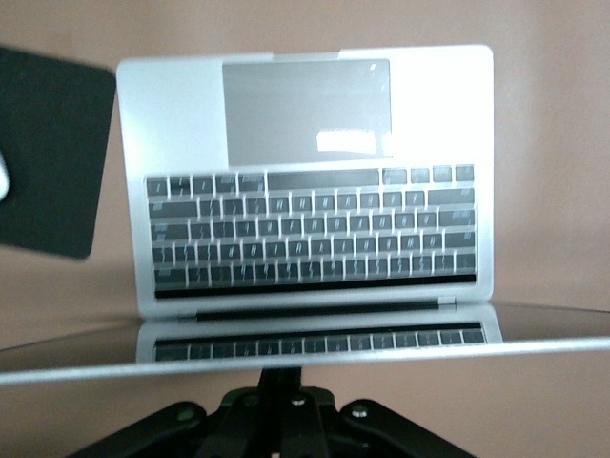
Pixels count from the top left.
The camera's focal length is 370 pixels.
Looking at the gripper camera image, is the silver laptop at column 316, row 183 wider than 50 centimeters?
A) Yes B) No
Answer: B
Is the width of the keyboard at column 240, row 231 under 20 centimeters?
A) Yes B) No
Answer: A
